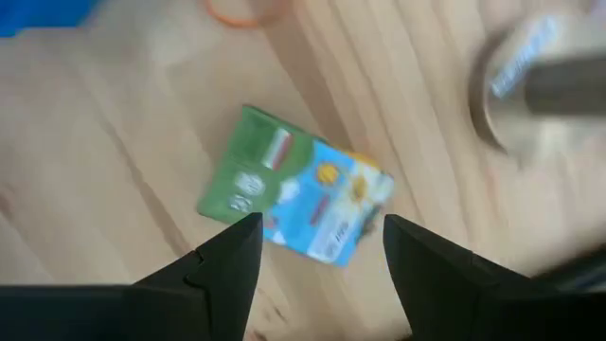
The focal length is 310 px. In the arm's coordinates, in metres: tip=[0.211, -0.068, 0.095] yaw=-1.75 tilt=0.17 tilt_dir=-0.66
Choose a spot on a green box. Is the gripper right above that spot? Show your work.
Green box: at (295, 197)
Going straight down, the gripper lands at: (307, 174)
Gap right in the image ≈ -0.008 m
Gap up in the image ≈ -0.014 m
Image right, in the arm's axes = (cos(yaw), sin(yaw)) = (cos(-1.75), sin(-1.75)) = (-0.178, -0.984)
Image up, in the arm's axes = (-sin(yaw), cos(yaw)) = (0.984, -0.178)
Move = gap right × image right + gap up × image up = -0.008 × (-0.178, -0.984) + (-0.014) × (0.984, -0.178) = (-0.012, 0.010) m
New position = tip + move = (0.211, -0.068) + (-0.012, 0.010) = (0.199, -0.058) m
Length of the move = √((-0.012)² + 0.010²) = 0.016 m
Lined up (within 0.02 m)? 0.016 < 0.02, so yes
